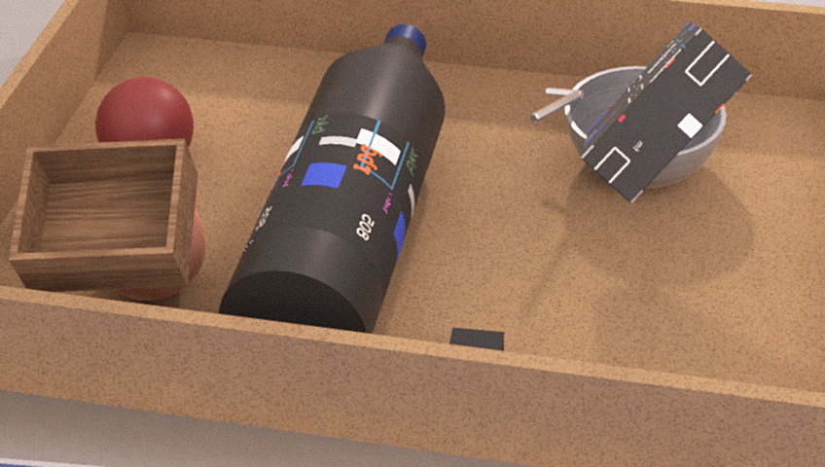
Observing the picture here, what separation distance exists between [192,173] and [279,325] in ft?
0.43

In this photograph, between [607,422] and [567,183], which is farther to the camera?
[567,183]

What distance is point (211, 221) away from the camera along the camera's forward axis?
1033mm

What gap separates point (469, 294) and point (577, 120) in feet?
0.56

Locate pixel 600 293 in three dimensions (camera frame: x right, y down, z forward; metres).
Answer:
(0.118, 0.038, 0.969)

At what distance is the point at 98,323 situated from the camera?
0.86 meters

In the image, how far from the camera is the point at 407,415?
85.8 centimetres

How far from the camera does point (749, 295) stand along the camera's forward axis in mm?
966

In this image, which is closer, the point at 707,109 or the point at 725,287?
the point at 707,109

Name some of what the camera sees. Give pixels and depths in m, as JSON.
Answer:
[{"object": "tray", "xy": [105, 216], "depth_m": 0.927}, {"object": "box", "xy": [663, 111], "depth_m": 0.823}]

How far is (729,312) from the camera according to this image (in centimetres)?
95.3

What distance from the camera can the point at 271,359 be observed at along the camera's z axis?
852 mm

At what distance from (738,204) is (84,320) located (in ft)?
1.45

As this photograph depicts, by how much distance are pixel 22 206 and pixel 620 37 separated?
463 millimetres

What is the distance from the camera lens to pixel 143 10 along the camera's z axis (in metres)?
1.20

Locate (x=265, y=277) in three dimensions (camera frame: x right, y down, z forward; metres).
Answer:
(-0.082, 0.025, 0.862)

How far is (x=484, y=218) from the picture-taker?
103.0 cm
